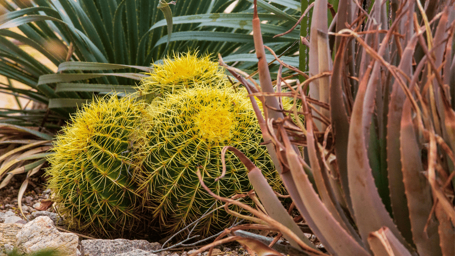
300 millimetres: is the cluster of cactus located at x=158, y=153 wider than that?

Yes

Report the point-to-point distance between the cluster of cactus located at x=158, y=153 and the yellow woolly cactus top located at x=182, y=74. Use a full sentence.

The estimated distance from the yellow woolly cactus top located at x=182, y=74 to the cluster of cactus located at x=158, y=153 is 244 millimetres.

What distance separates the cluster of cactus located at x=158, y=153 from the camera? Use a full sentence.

From the lens, the cluster of cactus located at x=158, y=153 is about 1112 millimetres away.

